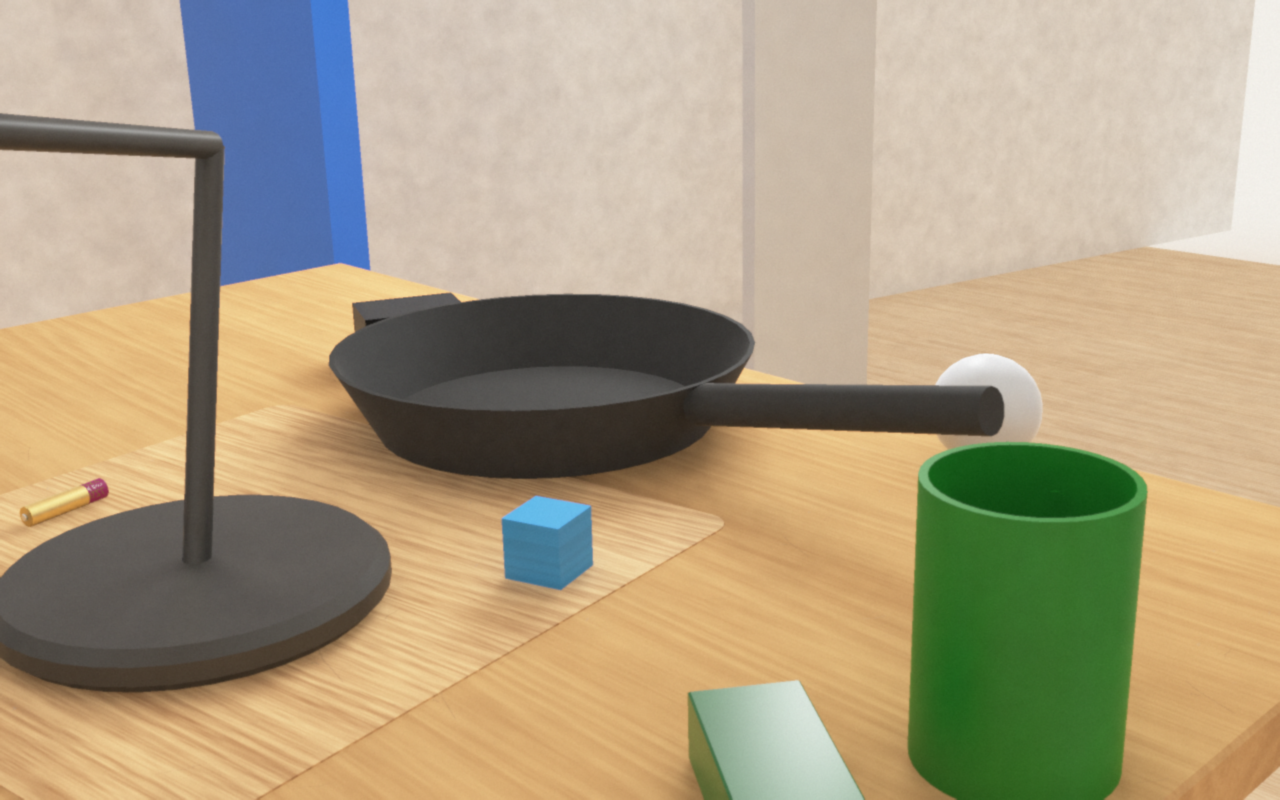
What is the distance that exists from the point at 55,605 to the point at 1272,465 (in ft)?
9.680

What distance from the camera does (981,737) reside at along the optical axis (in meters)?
0.443

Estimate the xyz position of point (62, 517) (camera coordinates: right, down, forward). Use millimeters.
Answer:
(-283, 57, 698)

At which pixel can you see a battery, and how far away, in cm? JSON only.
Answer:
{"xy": [63, 502], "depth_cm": 69.7}

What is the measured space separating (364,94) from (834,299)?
4.084 ft

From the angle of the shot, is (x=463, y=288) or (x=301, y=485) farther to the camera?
(x=463, y=288)

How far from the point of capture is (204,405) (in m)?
0.599

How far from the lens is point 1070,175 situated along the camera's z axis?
4.862 m

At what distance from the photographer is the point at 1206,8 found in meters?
5.015

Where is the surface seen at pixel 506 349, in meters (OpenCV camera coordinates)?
(-0.085, -0.032, 0.910)

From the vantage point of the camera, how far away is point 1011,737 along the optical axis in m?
0.439

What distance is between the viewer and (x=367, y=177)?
3537 millimetres

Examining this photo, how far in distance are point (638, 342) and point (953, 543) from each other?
48.4 centimetres

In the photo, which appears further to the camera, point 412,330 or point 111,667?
point 412,330

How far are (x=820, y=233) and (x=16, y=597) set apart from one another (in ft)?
9.155

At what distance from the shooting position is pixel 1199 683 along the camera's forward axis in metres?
0.522

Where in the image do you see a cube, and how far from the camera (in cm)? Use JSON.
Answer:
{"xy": [547, 542], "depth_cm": 60.3}

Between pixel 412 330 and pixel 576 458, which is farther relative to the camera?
pixel 412 330

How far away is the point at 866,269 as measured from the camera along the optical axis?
3391 mm
